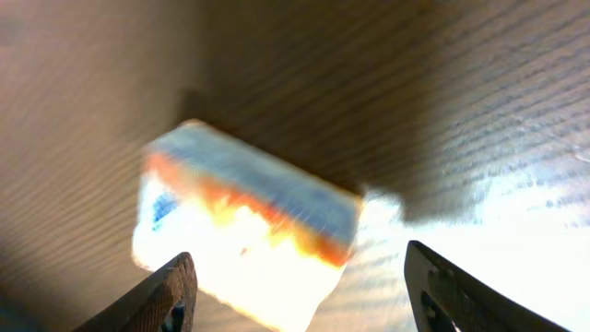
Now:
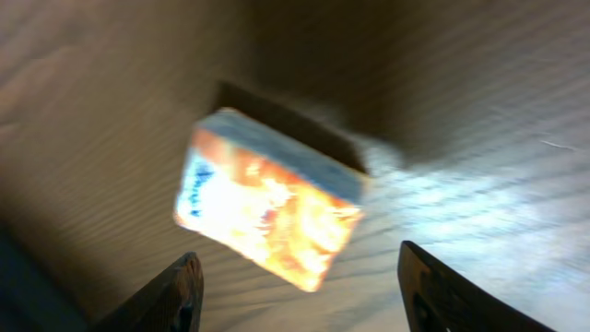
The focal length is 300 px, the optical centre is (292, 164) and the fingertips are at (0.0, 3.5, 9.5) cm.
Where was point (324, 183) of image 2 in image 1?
[309, 215]
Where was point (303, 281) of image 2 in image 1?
[288, 328]
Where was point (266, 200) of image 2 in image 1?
[241, 235]
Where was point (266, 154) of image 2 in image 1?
[238, 179]
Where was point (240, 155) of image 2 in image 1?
[205, 180]
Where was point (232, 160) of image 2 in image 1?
[197, 187]
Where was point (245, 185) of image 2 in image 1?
[214, 218]
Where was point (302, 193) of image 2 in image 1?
[283, 227]
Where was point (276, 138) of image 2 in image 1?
[250, 158]
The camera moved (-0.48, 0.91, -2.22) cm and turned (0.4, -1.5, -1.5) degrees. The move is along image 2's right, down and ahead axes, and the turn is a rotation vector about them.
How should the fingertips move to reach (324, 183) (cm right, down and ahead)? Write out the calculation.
Same point in image 1: (309, 215)
Lens distortion: small
Corrected for the turn = (309, 215) rotated by (-0.4, 1.5, 1.5) degrees = (316, 218)
Parallax in y = 218 - 183 = 35 px
Pixels from centre = 218 - 164 = 54 px
Depth = (focal length · move down - pixels from centre · move ahead) / parallax = (300 · 0.91 - 54 · (-2.22)) / 35 = (273 - (-119.88)) / 35 = 392.88 / 35 = 11.2 cm
Right of the camera = (x - centre x) · depth / focal length = (324 - 292) · 11.2 / 300 = 1.2 cm
Down from the camera = (y - centre y) · depth / focal length = (183 - 164) · 11.2 / 300 = 0.7 cm
From the fingertips = (right, down, depth) - fingertips = (1.2, 0.7, 11.2) - (0.0, 3.5, 9.5) = (1.2, -2.8, 1.7) cm
Between the fingers? no
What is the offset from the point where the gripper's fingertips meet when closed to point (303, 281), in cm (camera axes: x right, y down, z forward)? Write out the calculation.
Same point in image 1: (288, 328)
Lens distortion: small
Corrected for the turn = (288, 328) rotated by (-0.4, 1.5, 1.5) degrees = (292, 331)
Parallax in y = 331 - 281 = 50 px
Pixels from centre = 331 - 164 = 167 px
Depth = (focal length · move down - pixels from centre · move ahead) / parallax = (300 · 0.91 - 167 · (-2.22)) / 50 = (273 - (-370.74)) / 50 = 643.74 / 50 = 12.9 cm
Right of the camera = (x - centre x) · depth / focal length = (303 - 292) · 12.9 / 300 = 0.5 cm
Down from the camera = (y - centre y) · depth / focal length = (281 - 164) · 12.9 / 300 = 5.0 cm
From the fingertips = (right, down, depth) - fingertips = (0.5, 5.0, 12.9) - (0.0, 3.5, 9.5) = (0.5, 1.5, 3.4) cm
Between the fingers? no
